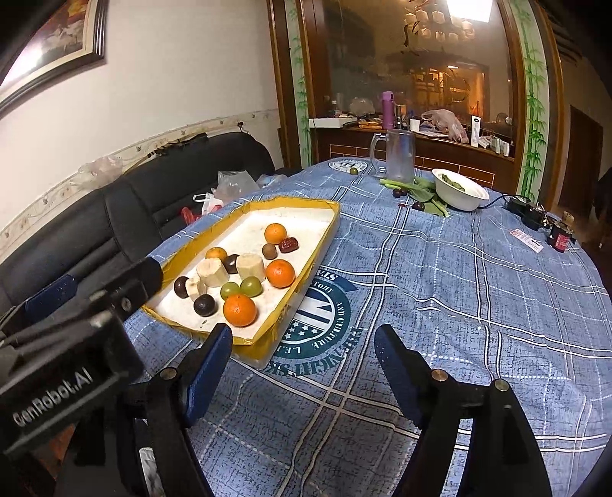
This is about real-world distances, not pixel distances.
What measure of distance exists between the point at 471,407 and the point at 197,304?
266 mm

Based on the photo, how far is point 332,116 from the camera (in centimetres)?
128.0

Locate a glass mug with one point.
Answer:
(399,155)

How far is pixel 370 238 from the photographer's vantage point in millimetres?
358

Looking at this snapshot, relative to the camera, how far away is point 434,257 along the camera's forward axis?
30.8 cm

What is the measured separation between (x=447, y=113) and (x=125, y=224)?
160.7cm

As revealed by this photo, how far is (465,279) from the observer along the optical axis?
0.27 m

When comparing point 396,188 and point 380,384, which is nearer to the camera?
point 380,384

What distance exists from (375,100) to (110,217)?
1.53 metres

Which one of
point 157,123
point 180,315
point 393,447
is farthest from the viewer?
point 157,123

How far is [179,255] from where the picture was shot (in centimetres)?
30.6

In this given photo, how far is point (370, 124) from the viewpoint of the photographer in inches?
43.22

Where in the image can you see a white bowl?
(459, 189)

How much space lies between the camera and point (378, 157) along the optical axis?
1151 mm

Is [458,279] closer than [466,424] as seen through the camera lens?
No

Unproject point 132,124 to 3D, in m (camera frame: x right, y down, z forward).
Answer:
(-0.891, -0.730, 0.831)

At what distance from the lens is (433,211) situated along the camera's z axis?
1.393 feet

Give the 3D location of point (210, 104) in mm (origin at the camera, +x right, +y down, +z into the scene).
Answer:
(-585, -1007, 1160)

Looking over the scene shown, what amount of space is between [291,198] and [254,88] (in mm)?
1543
